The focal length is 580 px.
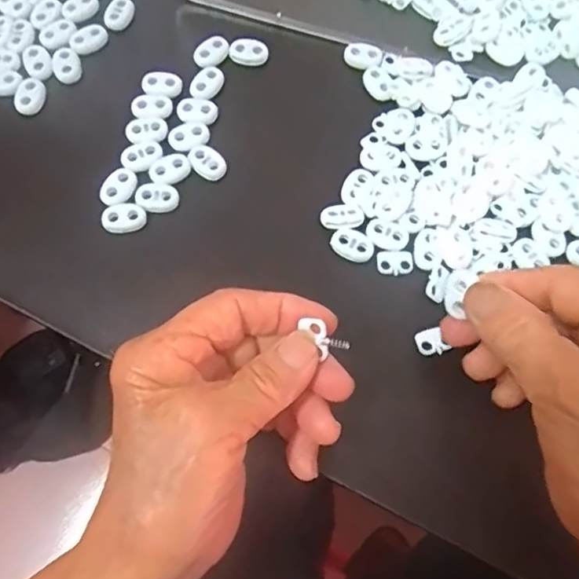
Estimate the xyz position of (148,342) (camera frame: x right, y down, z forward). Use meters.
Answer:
(-0.052, 0.019, 0.213)

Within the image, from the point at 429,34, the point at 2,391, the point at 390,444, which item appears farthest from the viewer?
the point at 2,391

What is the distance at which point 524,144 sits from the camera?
0.313 m

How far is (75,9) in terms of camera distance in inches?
13.51

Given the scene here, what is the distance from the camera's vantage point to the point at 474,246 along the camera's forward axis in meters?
0.297

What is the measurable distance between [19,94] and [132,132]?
0.069m

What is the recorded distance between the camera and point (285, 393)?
22.1 cm

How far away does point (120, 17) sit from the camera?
1.129ft

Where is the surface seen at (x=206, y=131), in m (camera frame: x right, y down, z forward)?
(-0.046, -0.088, 0.320)

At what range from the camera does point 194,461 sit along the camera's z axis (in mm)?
195

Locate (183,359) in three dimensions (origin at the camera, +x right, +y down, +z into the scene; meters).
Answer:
(-0.039, 0.026, 0.211)

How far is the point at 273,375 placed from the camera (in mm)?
223

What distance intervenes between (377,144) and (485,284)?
11.4 cm

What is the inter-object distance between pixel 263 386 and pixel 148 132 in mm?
171

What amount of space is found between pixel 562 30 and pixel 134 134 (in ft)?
0.835

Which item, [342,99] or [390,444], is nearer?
[390,444]

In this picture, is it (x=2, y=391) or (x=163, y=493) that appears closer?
(x=163, y=493)

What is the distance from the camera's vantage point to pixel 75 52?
33.3cm

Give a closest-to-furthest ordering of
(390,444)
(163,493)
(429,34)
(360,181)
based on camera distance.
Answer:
(163,493) < (390,444) < (360,181) < (429,34)

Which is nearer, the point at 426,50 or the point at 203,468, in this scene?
the point at 203,468

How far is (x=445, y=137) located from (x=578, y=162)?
0.231 ft

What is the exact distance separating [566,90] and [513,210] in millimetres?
83

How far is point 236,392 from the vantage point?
8.29 inches
